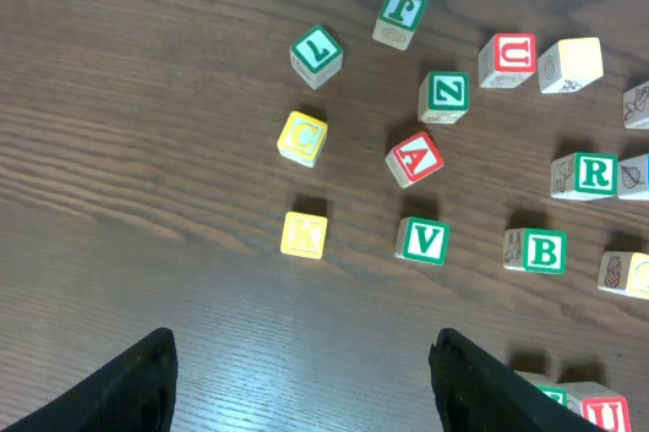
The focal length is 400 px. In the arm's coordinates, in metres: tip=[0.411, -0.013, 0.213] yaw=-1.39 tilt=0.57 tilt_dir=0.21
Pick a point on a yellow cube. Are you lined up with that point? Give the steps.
Yellow cube: at (301, 238)
Where the gripper would land: (303, 286)
Offset right in the picture ~ -0.001 m
Offset up in the picture ~ 0.037 m
Picture right, in the arm's axes = (cos(yaw), sin(yaw)) = (cos(-1.39), sin(-1.39)) = (0.180, -0.984)
Picture up, in the arm's axes = (-sin(yaw), cos(yaw)) = (0.984, 0.180)
Move = offset right * picture right + offset up * picture up = -0.001 * (0.180, -0.984) + 0.037 * (0.984, 0.180) = (0.036, 0.008) m
New position = tip + move = (0.411, -0.013) + (0.036, 0.008) = (0.447, -0.005) m
Distance to move = sqrt(0.036**2 + 0.008**2) = 0.037 m
Lined up (within 0.02 m)? 0.037 >= 0.02, so no
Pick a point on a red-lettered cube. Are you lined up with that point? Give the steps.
Red-lettered cube: at (413, 160)
Where the gripper would land: (303, 286)
Offset right in the picture ~ 0.079 m
Offset up in the picture ~ 0.093 m
Picture right, in the arm's axes = (cos(yaw), sin(yaw)) = (cos(-1.39), sin(-1.39)) = (0.180, -0.984)
Picture up, in the arm's axes = (-sin(yaw), cos(yaw)) = (0.984, 0.180)
Move = offset right * picture right + offset up * picture up = 0.079 * (0.180, -0.984) + 0.093 * (0.984, 0.180) = (0.106, -0.061) m
New position = tip + move = (0.411, -0.013) + (0.106, -0.061) = (0.517, -0.074) m
Distance to move = sqrt(0.106**2 + (-0.061)**2) = 0.122 m
Lined up (within 0.02 m)? 0.122 >= 0.02, so no
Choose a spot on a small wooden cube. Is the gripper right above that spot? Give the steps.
Small wooden cube: at (571, 60)
Where the gripper would land: (303, 286)
Offset right in the picture ~ 0.196 m
Offset up in the picture ~ 0.169 m
Picture right, in the arm's axes = (cos(yaw), sin(yaw)) = (cos(-1.39), sin(-1.39)) = (0.180, -0.984)
Picture up, in the arm's axes = (-sin(yaw), cos(yaw)) = (0.984, 0.180)
Move = offset right * picture right + offset up * picture up = 0.196 * (0.180, -0.984) + 0.169 * (0.984, 0.180) = (0.202, -0.162) m
New position = tip + move = (0.411, -0.013) + (0.202, -0.162) = (0.613, -0.175) m
Distance to move = sqrt(0.202**2 + (-0.162)**2) = 0.259 m
Lined up (within 0.02 m)? 0.259 >= 0.02, so no
